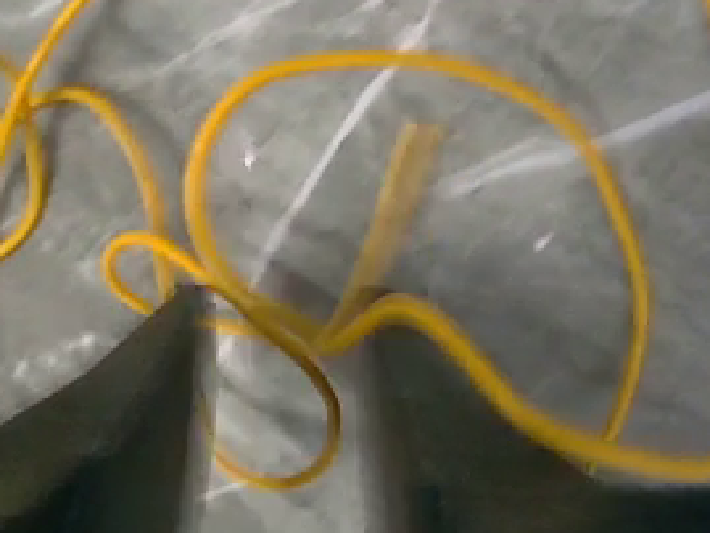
<question>Now find how far the surface at (238, 378) is from the surface at (320, 114). (Unit: metres)</question>
<answer>0.049 meters</answer>
<question>I'd like the distance from the camera to the surface at (307, 489). (Unit: metres)</question>
<answer>0.181 meters</answer>
<question>What is the Euclidean distance between the surface at (6, 267) and the surface at (500, 77) (metres)?</question>
<answer>0.092 meters</answer>
<question>How far away does the surface at (706, 91) sit from the point where this was shot (metres)?</question>
<answer>0.135 meters</answer>
<question>What's farther from the viewpoint: the surface at (500, 77) or the surface at (38, 357)?</question>
<answer>the surface at (38, 357)</answer>
